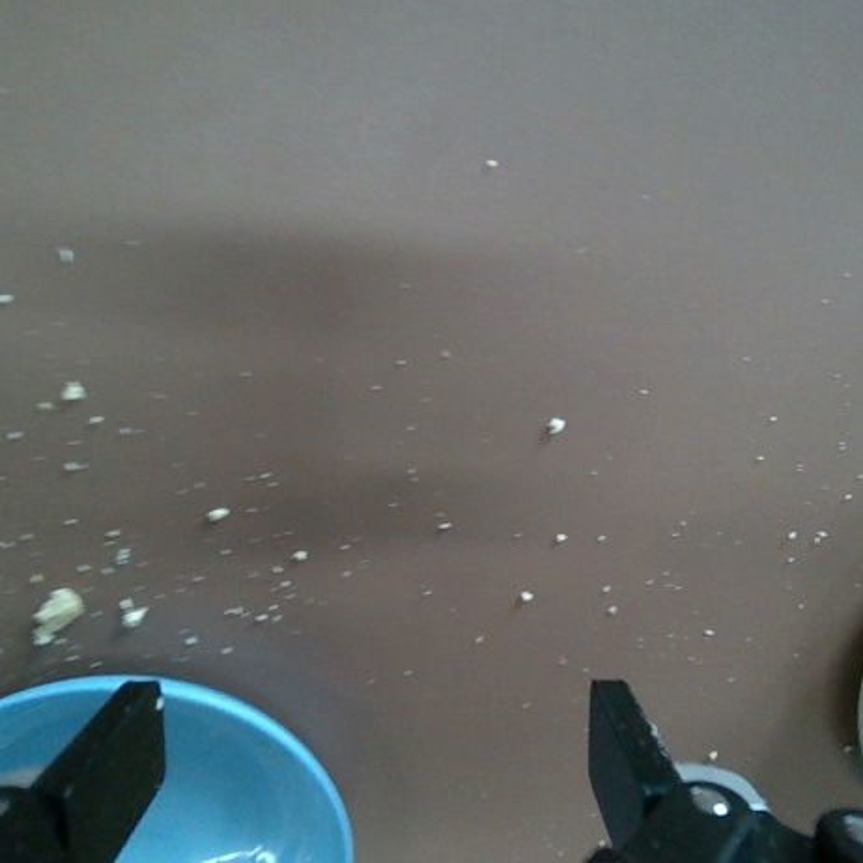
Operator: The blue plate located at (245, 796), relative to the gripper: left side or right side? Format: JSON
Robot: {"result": "left"}
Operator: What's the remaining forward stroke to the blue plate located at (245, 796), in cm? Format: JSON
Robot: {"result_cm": 14.2}
